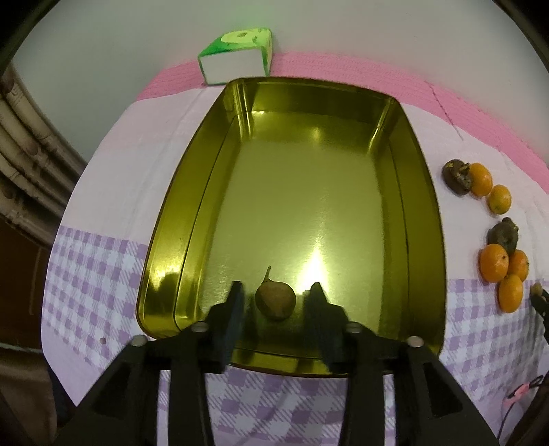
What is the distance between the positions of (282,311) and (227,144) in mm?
156

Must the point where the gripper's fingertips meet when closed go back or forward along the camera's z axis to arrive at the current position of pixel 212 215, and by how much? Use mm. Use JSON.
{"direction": "forward", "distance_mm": 34}

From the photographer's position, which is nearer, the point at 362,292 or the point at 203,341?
the point at 203,341

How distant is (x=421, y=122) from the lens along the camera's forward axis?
0.21m

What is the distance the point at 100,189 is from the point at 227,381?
25.1cm

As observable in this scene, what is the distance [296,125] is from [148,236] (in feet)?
0.59

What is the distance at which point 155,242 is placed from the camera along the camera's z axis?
0.11 meters

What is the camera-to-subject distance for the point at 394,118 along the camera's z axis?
169 mm

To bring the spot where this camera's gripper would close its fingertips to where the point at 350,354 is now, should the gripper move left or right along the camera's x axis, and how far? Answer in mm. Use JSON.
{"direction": "right", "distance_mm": 29}

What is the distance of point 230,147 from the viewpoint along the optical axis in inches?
7.50

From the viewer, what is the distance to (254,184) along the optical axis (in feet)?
0.58

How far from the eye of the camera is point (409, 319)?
12.4 cm

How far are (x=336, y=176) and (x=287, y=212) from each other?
57 mm

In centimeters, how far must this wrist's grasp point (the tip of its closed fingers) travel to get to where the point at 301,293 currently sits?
2.2

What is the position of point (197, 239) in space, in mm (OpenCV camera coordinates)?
(-59, 5, 154)

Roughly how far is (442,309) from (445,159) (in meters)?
0.20

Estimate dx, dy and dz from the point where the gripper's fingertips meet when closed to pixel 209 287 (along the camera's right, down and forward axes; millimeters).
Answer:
(-48, 5, 14)

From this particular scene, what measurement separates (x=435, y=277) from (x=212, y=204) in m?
0.17

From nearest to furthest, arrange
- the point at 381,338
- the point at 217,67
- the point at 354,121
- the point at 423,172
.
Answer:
the point at 381,338, the point at 423,172, the point at 354,121, the point at 217,67

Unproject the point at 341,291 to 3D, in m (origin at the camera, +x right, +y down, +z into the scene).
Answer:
(0.046, 0.041, 0.140)

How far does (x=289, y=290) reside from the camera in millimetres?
130

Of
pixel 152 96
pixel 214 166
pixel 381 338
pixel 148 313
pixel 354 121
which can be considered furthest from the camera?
pixel 152 96

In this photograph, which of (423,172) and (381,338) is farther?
(423,172)

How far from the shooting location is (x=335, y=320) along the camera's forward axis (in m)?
0.09

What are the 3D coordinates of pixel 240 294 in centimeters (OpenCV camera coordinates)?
(-1.8, 3.2, 10.7)

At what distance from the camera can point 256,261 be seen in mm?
151

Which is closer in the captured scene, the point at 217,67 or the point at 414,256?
the point at 414,256
